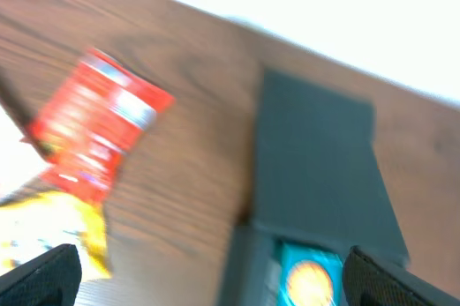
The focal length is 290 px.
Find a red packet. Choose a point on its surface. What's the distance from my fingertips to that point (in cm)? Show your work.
Where the fingertips would meet: pixel (207, 260), depth ≈ 9.5 cm
Red packet: pixel (104, 106), depth ≈ 34.2 cm
Ahead = object depth - fingertip depth = 34.2 - 9.5 = 24.7 cm
Right of the fingertips ≈ -12.5 cm
Down from the fingertips ≈ -9.7 cm
Distance = sqrt(ahead^2 + right^2 + down^2) = sqrt(24.7^2 + (-12.5)^2 + (-9.7)^2) = 29.3 cm
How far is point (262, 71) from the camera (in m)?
0.435
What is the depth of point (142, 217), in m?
0.358
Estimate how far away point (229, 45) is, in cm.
43.1
